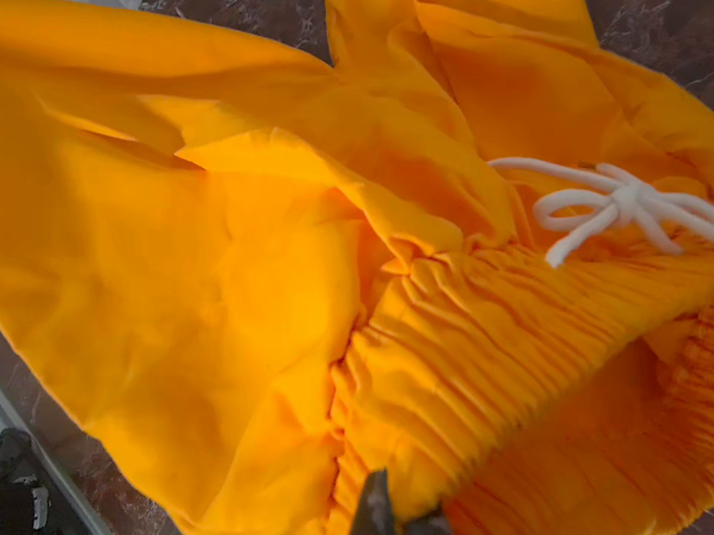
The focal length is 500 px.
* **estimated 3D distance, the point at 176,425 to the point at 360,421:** 18 centimetres.
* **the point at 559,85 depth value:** 30 centimetres.
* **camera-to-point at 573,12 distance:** 33 centimetres.
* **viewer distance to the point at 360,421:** 10 centimetres.
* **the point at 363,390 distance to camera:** 10 centimetres.
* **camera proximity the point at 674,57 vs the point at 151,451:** The point at 151,451.
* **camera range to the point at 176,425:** 25 centimetres.
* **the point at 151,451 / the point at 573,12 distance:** 36 centimetres.
